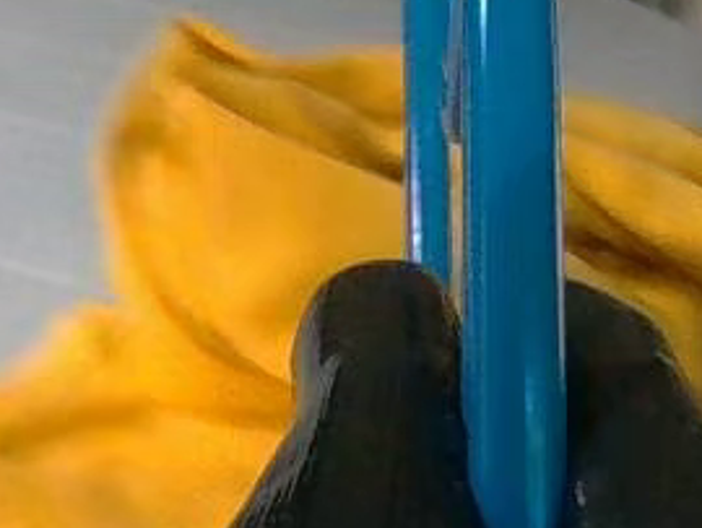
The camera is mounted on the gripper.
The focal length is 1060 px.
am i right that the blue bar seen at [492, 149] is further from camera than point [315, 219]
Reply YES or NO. NO.
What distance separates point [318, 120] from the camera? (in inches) Around 10.7 inches.
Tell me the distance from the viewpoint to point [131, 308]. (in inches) 10.8 inches or so.
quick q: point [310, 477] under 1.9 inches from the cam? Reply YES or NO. NO.
